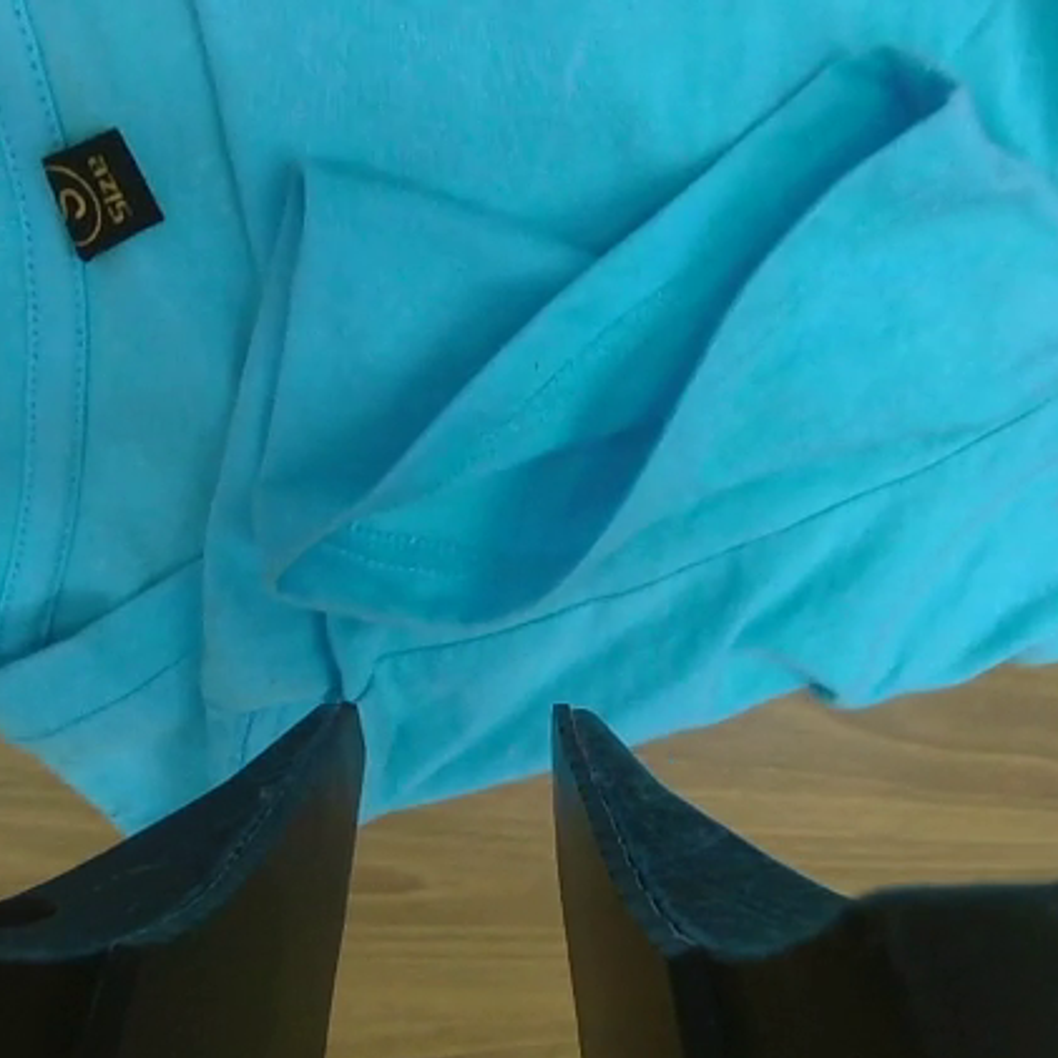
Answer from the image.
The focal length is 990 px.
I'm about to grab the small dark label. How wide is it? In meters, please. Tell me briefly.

Roughly 0.015 m.

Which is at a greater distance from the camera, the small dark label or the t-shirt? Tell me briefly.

I think the t-shirt.

